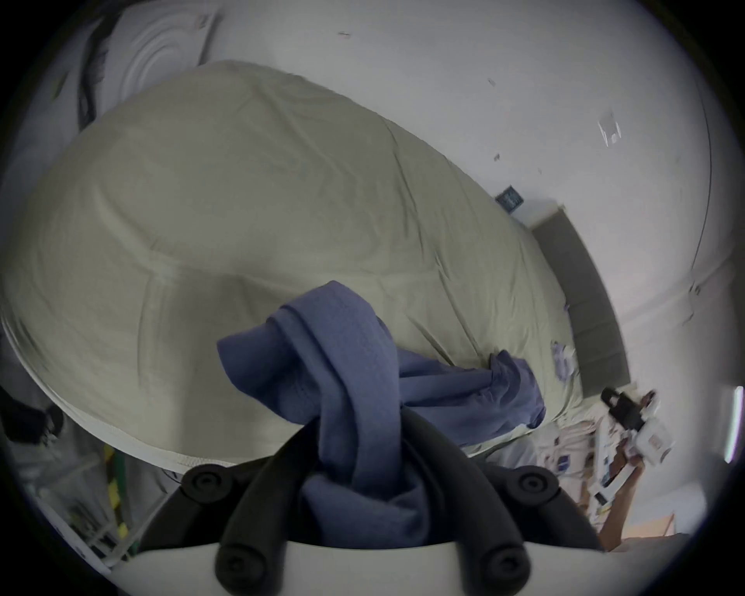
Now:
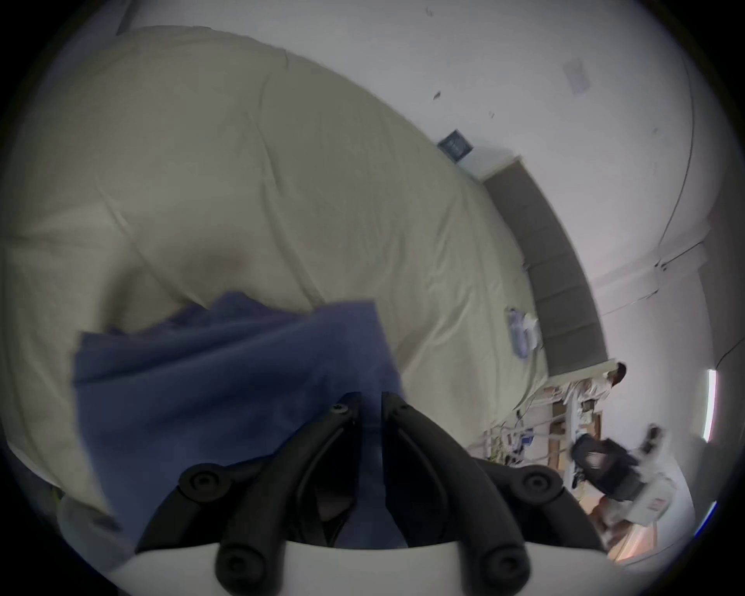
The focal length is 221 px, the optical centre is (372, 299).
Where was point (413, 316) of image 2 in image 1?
[504, 344]
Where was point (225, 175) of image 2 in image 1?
[431, 271]
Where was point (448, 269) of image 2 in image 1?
[517, 317]
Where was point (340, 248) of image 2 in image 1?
[477, 311]
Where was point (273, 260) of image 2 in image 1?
[459, 318]
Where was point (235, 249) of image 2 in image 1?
[447, 313]
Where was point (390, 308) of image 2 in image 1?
[496, 340]
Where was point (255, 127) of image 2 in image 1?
[427, 233]
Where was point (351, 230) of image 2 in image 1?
[479, 300]
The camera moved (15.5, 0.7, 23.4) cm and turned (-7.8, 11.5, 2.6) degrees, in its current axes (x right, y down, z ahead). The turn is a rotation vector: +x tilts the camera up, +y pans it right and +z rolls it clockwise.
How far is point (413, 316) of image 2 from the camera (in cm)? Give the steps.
Match in image 1: (504, 344)
Lens distortion: too large to triangulate
Estimated depth ≈ 25.2 cm
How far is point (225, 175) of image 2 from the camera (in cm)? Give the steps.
Match in image 1: (431, 271)
Lens distortion: too large to triangulate
Estimated depth ≈ 15.0 cm
